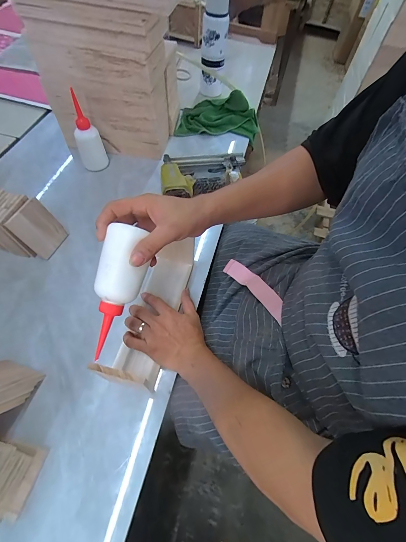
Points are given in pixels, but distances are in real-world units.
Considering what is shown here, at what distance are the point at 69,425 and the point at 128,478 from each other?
11.4cm

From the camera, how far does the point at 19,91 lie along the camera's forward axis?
2.771 ft

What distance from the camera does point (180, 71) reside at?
95.7 cm

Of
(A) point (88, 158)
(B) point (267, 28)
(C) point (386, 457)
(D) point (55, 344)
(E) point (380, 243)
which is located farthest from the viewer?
(B) point (267, 28)

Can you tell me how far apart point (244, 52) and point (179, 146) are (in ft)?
2.44

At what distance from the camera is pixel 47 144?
72.5 centimetres

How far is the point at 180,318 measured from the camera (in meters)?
0.44

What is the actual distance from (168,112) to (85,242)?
43.0cm

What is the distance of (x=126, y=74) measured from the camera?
54.8cm

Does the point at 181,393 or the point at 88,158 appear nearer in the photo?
the point at 181,393

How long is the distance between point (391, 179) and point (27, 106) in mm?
1024

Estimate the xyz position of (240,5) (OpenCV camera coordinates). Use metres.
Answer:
(0.165, -1.150, 1.148)

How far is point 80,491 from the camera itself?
359mm

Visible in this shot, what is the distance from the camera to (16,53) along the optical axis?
0.97m

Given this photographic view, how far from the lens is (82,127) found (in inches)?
23.85

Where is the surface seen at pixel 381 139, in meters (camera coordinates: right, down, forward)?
(0.165, -0.121, 0.244)

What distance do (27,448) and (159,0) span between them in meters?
0.71

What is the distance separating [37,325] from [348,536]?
0.49m

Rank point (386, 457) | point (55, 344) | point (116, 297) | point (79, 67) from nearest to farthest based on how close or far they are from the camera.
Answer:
1. point (386, 457)
2. point (116, 297)
3. point (55, 344)
4. point (79, 67)

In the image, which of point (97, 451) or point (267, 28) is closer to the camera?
point (97, 451)

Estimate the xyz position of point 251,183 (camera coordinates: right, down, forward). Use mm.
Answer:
(69, -125, 378)

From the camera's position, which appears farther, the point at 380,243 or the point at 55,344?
the point at 55,344

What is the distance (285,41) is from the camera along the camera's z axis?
199.0cm
